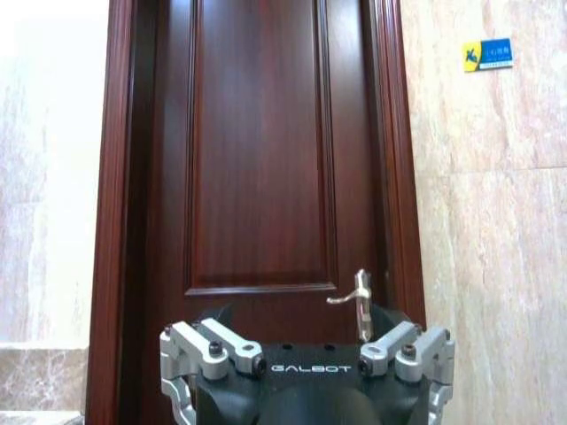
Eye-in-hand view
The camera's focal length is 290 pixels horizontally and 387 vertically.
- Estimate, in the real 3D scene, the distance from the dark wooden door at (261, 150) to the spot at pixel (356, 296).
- 412 millimeters
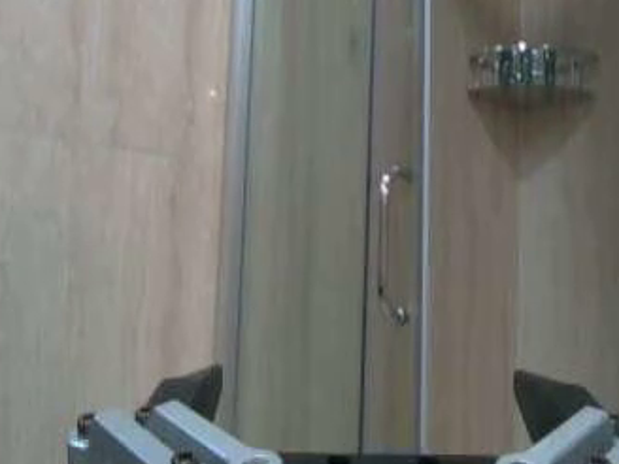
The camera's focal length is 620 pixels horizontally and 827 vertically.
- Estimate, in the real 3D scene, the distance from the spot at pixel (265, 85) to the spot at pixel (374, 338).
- 476 millimeters
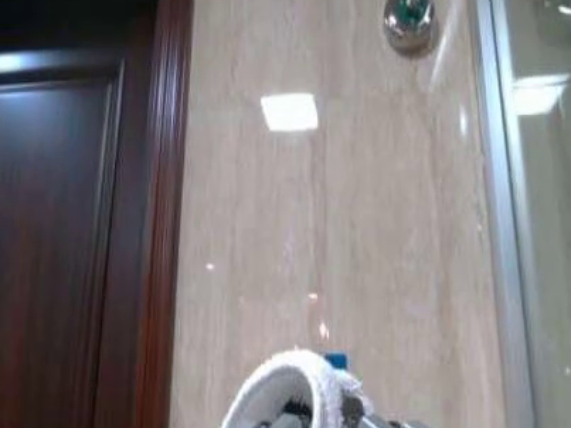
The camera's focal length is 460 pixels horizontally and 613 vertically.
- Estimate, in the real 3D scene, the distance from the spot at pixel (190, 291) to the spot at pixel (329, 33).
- 435 millimeters
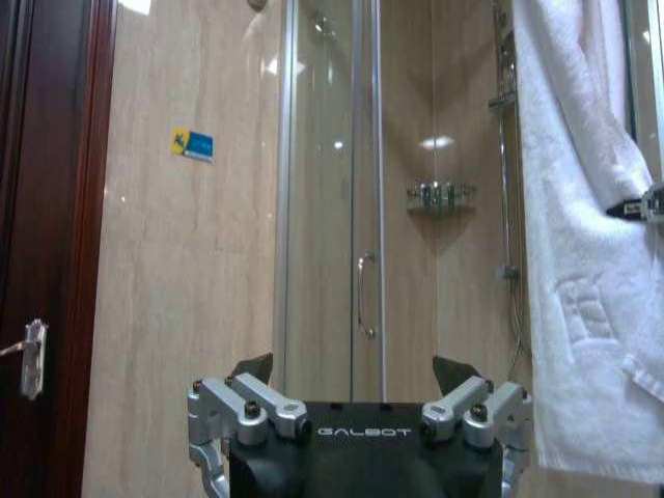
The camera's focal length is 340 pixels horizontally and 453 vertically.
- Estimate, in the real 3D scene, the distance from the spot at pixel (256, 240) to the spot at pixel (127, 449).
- 560 millimeters
